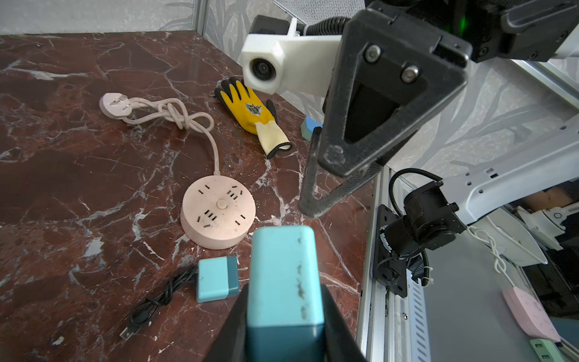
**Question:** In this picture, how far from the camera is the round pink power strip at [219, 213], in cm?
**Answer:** 28.1 centimeters.

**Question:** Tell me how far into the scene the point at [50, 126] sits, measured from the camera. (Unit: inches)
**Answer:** 10.9 inches.

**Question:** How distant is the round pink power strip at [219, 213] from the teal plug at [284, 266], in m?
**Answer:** 0.226 meters.

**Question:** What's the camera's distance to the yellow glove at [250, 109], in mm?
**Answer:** 471 millimeters.

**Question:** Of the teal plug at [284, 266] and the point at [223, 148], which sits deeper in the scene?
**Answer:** The point at [223, 148].

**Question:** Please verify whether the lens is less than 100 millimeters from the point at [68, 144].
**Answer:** No.

